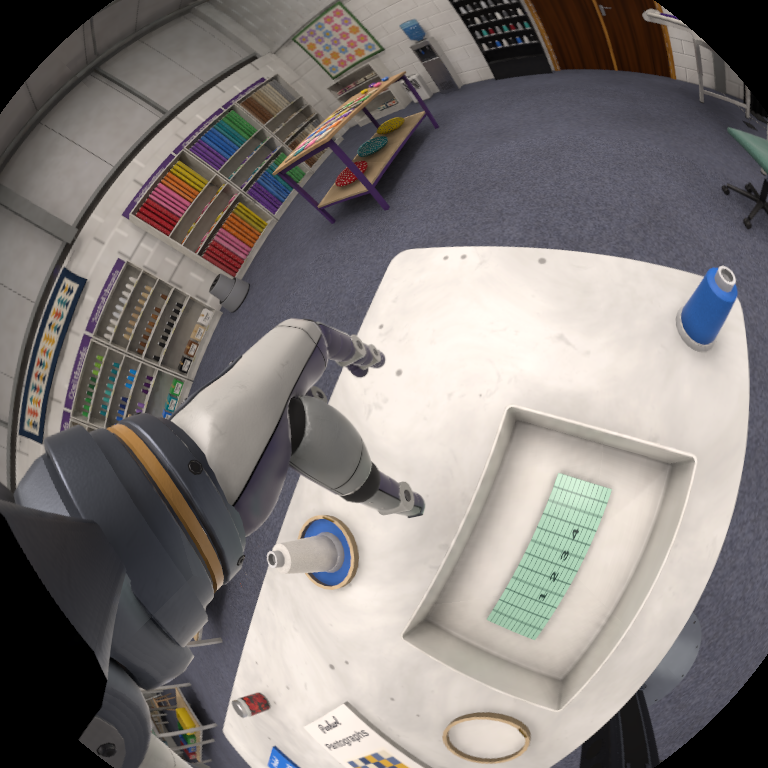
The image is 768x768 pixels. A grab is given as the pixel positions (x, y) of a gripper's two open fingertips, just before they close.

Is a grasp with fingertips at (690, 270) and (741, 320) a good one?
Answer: Yes

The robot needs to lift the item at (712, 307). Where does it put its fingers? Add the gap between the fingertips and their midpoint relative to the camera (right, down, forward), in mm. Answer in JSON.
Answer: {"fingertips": [[690, 278], [741, 313]], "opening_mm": 77, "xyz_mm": [361, -96, 138]}

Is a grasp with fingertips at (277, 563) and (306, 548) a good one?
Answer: Yes

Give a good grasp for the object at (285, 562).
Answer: [[286, 529], [295, 584]]

